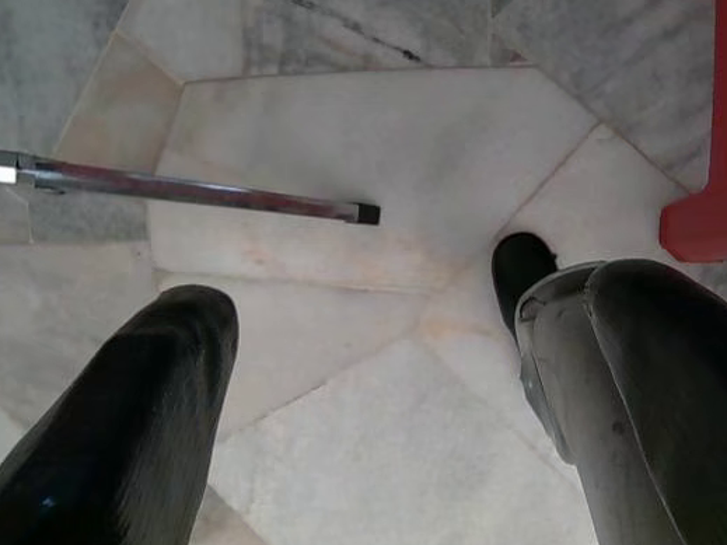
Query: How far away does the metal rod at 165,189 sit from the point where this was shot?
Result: Approximately 18.2 in.
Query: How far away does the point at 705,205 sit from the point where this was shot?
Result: Approximately 20.2 in.
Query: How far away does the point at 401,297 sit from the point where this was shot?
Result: Approximately 25.8 in.
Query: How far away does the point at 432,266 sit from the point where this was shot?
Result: Approximately 25.5 in.
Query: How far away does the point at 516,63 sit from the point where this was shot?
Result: Approximately 24.1 in.
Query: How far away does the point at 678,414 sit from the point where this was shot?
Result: Approximately 2.9 in.
